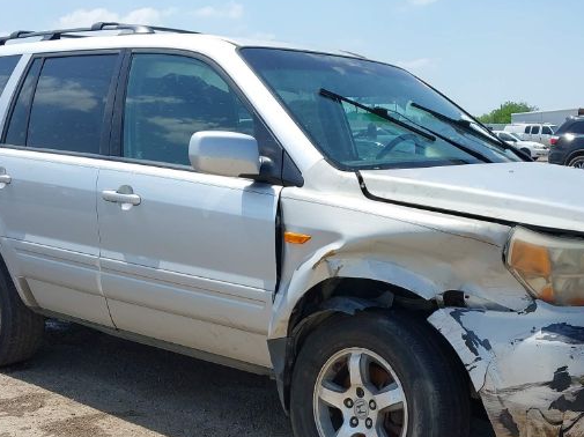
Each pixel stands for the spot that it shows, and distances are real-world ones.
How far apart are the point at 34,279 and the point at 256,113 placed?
1.82 metres

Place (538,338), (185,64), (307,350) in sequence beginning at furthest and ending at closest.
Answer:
1. (185,64)
2. (307,350)
3. (538,338)

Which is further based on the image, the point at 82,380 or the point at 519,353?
the point at 82,380

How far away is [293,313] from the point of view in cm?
363

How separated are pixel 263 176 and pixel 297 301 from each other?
0.58 m

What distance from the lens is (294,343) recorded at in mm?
3671

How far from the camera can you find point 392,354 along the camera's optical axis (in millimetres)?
3269

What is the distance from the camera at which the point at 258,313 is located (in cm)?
378

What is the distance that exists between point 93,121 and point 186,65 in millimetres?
699

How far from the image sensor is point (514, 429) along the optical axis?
10.0 ft

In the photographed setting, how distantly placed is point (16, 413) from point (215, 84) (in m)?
2.06

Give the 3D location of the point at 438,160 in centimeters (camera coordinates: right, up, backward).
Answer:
(69, 27, -402)

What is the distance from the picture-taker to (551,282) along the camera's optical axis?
118 inches

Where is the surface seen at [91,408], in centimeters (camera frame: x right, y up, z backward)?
(-109, -104, -472)

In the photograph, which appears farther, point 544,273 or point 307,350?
point 307,350

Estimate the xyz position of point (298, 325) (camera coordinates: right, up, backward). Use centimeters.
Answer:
(3, -45, -360)

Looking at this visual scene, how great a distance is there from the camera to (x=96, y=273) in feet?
14.7

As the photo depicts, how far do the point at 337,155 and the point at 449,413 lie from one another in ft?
4.01

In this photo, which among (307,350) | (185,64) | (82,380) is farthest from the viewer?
(82,380)

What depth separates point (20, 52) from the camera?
17.6ft

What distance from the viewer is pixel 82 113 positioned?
478 cm

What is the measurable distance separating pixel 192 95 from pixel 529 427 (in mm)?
2258

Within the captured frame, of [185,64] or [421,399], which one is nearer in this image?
[421,399]
